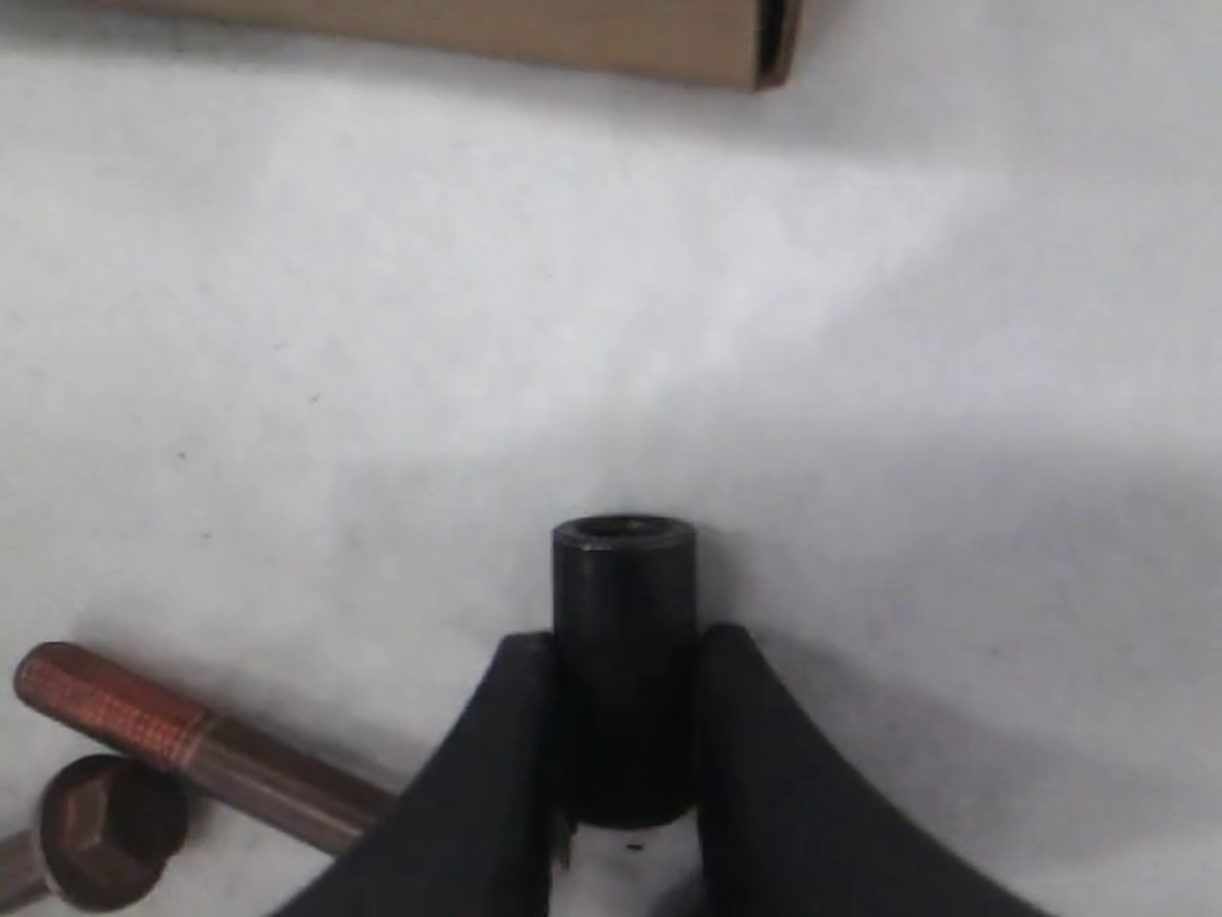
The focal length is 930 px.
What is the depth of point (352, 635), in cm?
12.5
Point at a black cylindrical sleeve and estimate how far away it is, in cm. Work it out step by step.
Location: (625, 612)
Opposite edges: (625, 514), (625, 828)
Size in the image = 828 − 514 = 314 px
True size ≈ 3.6 cm
Depth = focal length × true size / size in the image = 930 × 3.6 / 314 = 10.7 cm
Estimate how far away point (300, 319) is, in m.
0.12
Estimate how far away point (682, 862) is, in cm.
12.2
